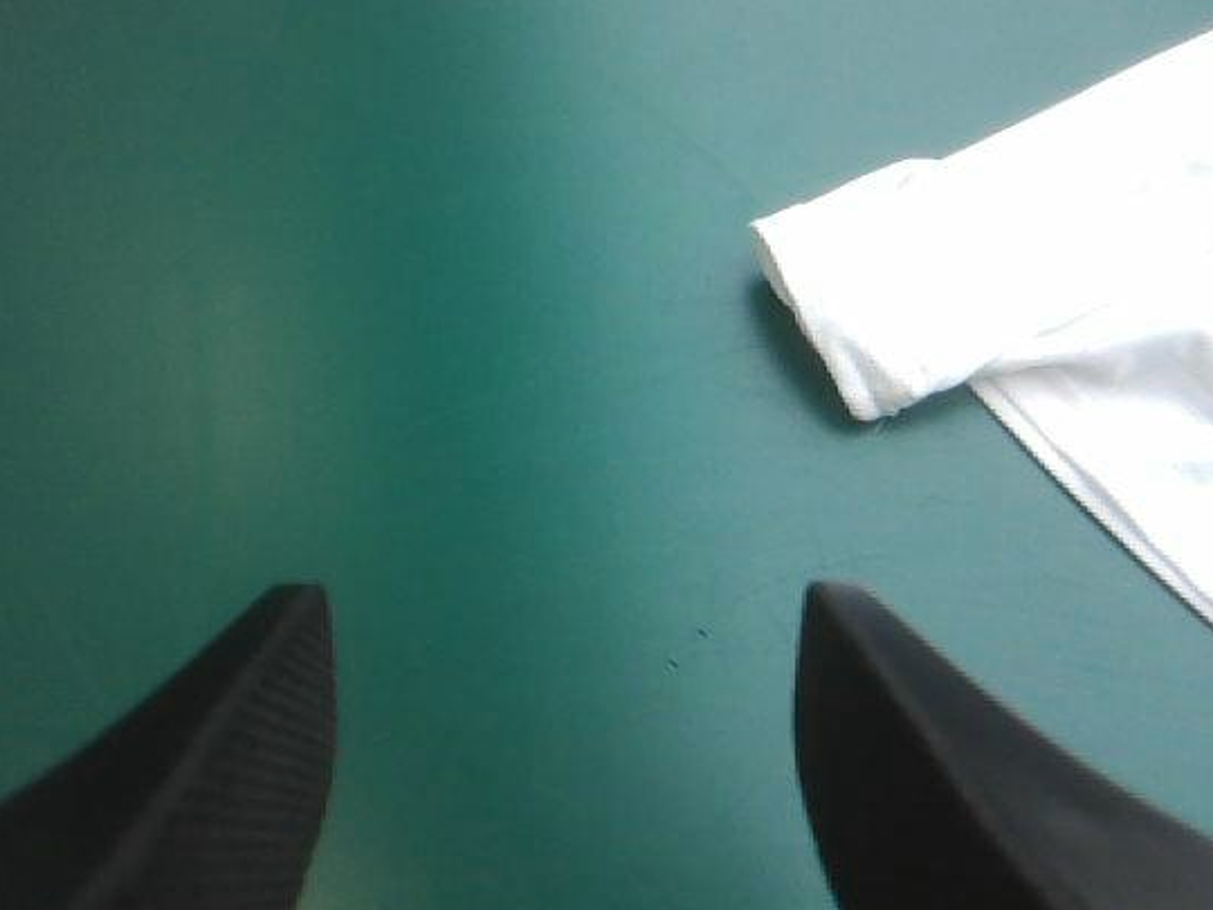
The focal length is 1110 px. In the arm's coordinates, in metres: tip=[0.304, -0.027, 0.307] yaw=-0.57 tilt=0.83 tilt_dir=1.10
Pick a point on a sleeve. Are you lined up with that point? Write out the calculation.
Sleeve: at (926, 273)
Where the gripper would land if it went straight down: (664, 830)
Gap right in the picture ≈ 0.105 m
Gap up in the picture ≈ 0.178 m
Picture right, in the arm's axes = (cos(yaw), sin(yaw)) = (cos(-0.57), sin(-0.57)) = (0.842, -0.540)
Picture up, in the arm's axes = (-sin(yaw), cos(yaw)) = (0.540, 0.842)
Move = gap right × picture right + gap up × picture up = 0.105 × (0.842, -0.540) + 0.178 × (0.540, 0.842) = (0.185, 0.093) m
Goal = tip + move = (0.304, -0.027) + (0.185, 0.093) = (0.489, 0.066) m
Length of the move = √(0.185² + 0.093²) = 0.207 m
Lined up (within 0.02 m)? 0.207 ≥ 0.02, so no
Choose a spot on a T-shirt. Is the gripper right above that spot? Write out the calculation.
T-shirt: at (1088, 266)
Where the gripper would land if it went straight down: (664, 830)
Gap right in the picture ≈ 0.159 m
Gap up in the picture ≈ 0.177 m
Picture right, in the arm's axes = (cos(yaw), sin(yaw)) = (cos(-0.57), sin(-0.57)) = (0.842, -0.540)
Picture up, in the arm's axes = (-sin(yaw), cos(yaw)) = (0.540, 0.842)
Move = gap right × picture right + gap up × picture up = 0.159 × (0.842, -0.540) + 0.177 × (0.540, 0.842) = (0.229, 0.063) m
Goal = tip + move = (0.304, -0.027) + (0.229, 0.063) = (0.533, 0.036) m
Length of the move = √(0.229² + 0.063²) = 0.238 m
Lined up (within 0.02 m)? 0.238 ≥ 0.02, so no
